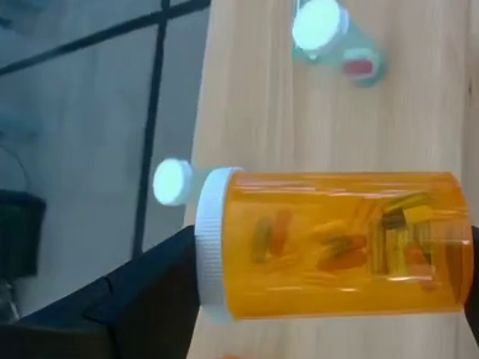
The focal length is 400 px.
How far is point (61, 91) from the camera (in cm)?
241.9
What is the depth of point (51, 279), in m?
2.183
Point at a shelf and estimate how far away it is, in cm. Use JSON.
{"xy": [257, 96], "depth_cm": 28.2}
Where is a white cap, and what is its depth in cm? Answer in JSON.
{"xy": [211, 246], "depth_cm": 9.7}
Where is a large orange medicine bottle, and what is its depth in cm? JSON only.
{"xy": [333, 246], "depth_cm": 9.6}
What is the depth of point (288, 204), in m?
0.100
